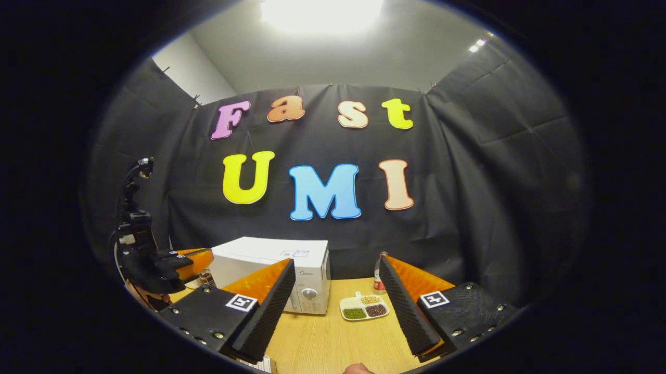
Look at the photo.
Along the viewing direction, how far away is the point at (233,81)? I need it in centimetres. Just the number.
156
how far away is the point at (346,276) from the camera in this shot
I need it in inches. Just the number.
30
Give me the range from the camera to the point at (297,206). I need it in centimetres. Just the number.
81
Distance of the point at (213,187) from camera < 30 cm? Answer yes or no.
no
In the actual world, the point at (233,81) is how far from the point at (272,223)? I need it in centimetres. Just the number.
240
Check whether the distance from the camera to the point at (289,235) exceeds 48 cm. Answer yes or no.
yes
